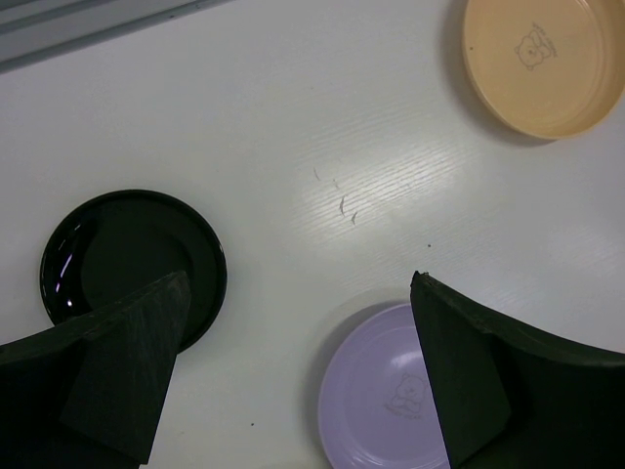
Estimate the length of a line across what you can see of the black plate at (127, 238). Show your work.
Actual size ~ 14.7 cm
Opposite edges: (47, 245), (226, 283)
Size in pixels = sqrt((226 - 47)**2 + (283 - 245)**2) = 183 px
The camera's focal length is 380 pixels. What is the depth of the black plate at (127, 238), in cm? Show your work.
Depth = focal length * actual size / size in pixels = 380 * 14.7 / 183 = 30.5 cm
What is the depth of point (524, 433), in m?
0.070
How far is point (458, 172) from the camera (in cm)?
39.5
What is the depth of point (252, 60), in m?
0.354
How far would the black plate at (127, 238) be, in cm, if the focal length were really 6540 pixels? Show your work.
Depth = focal length * actual size / size in pixels = 6540 * 14.7 / 183 = 525.3 cm
